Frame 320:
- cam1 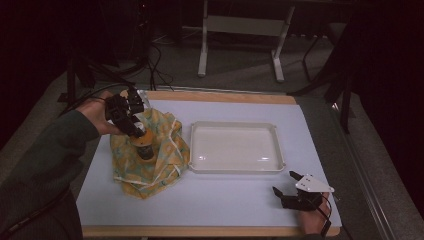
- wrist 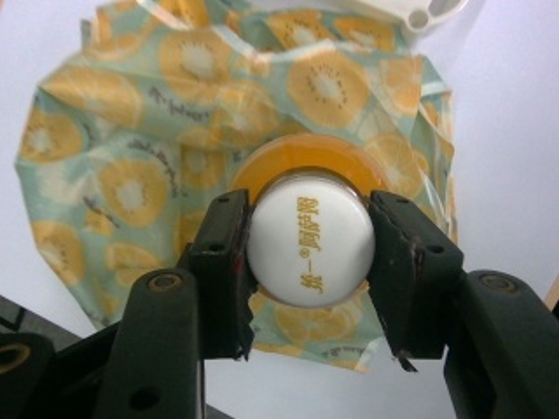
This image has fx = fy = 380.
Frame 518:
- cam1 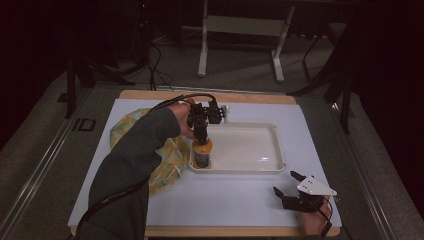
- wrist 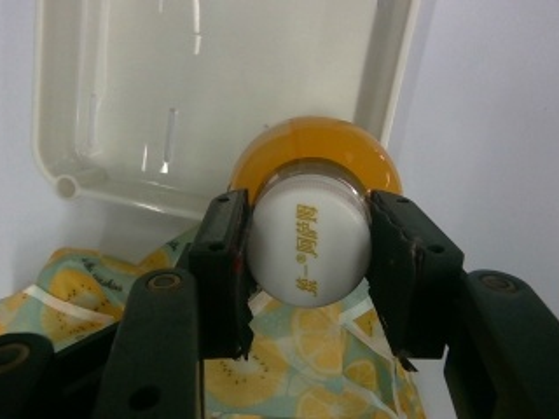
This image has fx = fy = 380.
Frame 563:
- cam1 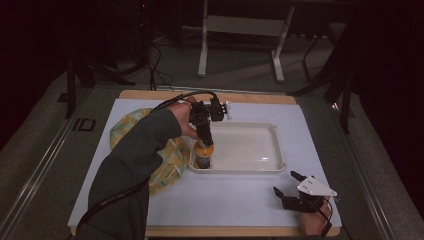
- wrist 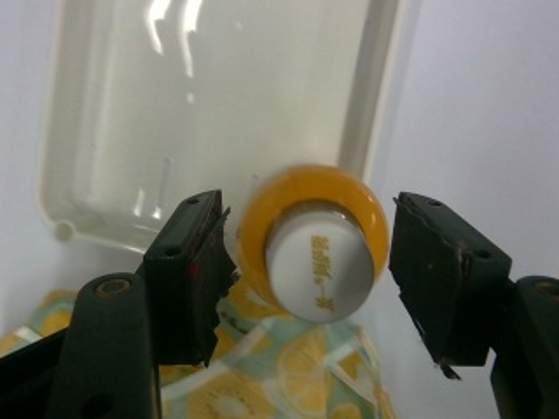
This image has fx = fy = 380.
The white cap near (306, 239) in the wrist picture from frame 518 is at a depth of 9 centimeters.
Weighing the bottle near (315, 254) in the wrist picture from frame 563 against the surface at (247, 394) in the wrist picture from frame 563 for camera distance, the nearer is the bottle near (315, 254) in the wrist picture from frame 563.
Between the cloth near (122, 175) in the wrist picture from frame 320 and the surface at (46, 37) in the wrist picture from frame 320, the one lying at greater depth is the surface at (46, 37) in the wrist picture from frame 320.
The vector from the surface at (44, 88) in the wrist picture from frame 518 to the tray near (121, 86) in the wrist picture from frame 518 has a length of 4 centimeters.
